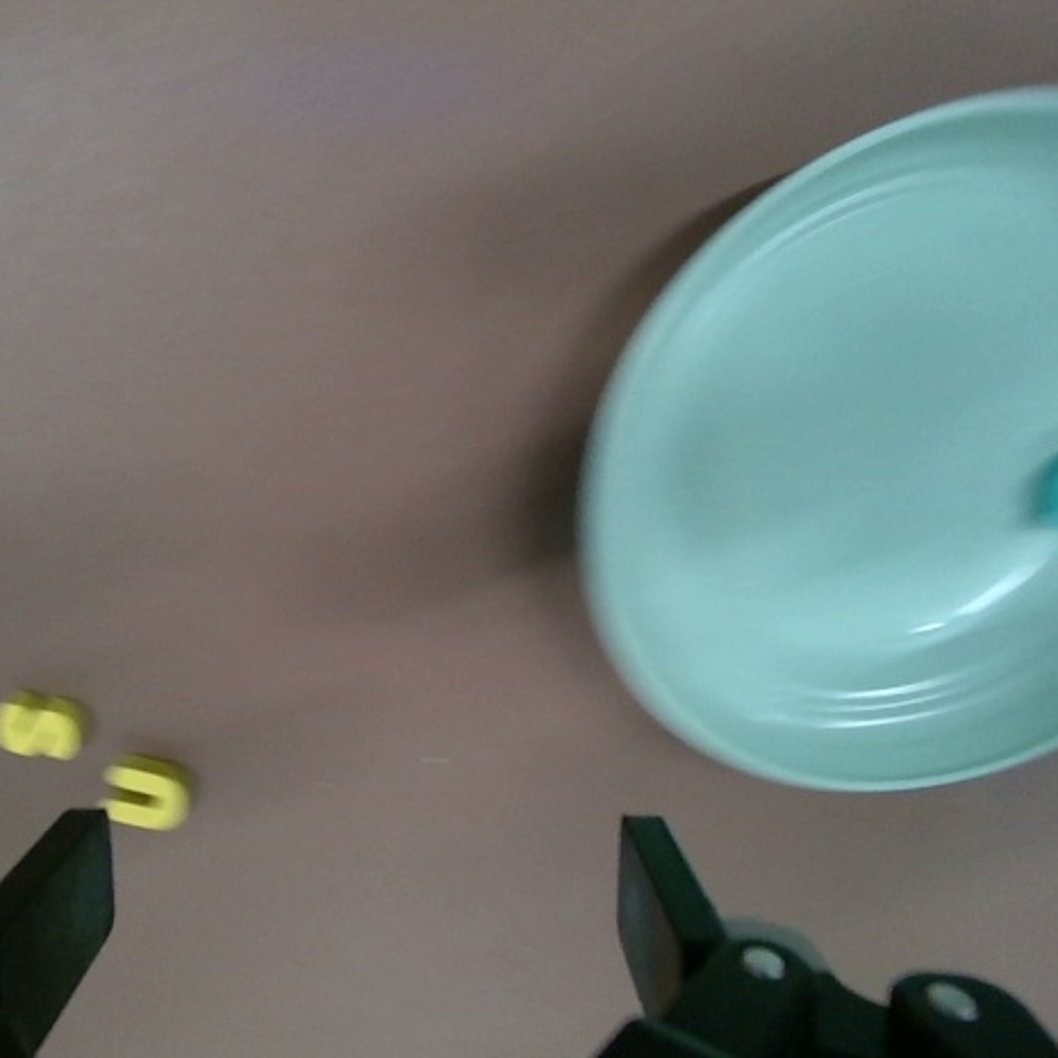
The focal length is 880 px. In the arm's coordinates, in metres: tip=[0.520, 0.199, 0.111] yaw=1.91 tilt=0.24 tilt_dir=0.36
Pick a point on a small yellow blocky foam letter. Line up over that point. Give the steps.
Small yellow blocky foam letter: at (149, 797)
Where the gripper would land: (390, 577)
Offset right in the image ≈ -0.084 m
Offset up in the image ≈ -0.081 m
Image right, in the arm's axes = (cos(yaw), sin(yaw)) = (cos(1.91), sin(1.91)) = (-0.333, 0.943)
Image up, in the arm's axes = (-sin(yaw), cos(yaw)) = (-0.943, -0.333)
Move = offset right * image right + offset up * image up = -0.084 * (-0.333, 0.943) + (-0.081) * (-0.943, -0.333) = (0.104, -0.052) m
New position = tip + move = (0.520, 0.199) + (0.104, -0.052) = (0.624, 0.147) m
Distance to move = sqrt(0.104^2 + (-0.052)^2) = 0.116 m
Already lined up (within 0.02 m)? 0.116 >= 0.02, so no
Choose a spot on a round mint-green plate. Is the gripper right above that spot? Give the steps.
Round mint-green plate: at (847, 592)
Where the gripper would land: (390, 577)
Offset right in the image ≈ 0.142 m
Offset up in the image ≈ -0.006 m
Image right, in the arm's axes = (cos(yaw), sin(yaw)) = (cos(1.91), sin(1.91)) = (-0.333, 0.943)
Image up, in the arm's axes = (-sin(yaw), cos(yaw)) = (-0.943, -0.333)
Move = offset right * image right + offset up * image up = 0.142 * (-0.333, 0.943) + (-0.006) * (-0.943, -0.333) = (-0.042, 0.136) m
New position = tip + move = (0.520, 0.199) + (-0.042, 0.136) = (0.478, 0.335) m
Distance to move = sqrt((-0.042)^2 + 0.136^2) = 0.142 m
Lined up (within 0.02 m)? 0.142 >= 0.02, so no
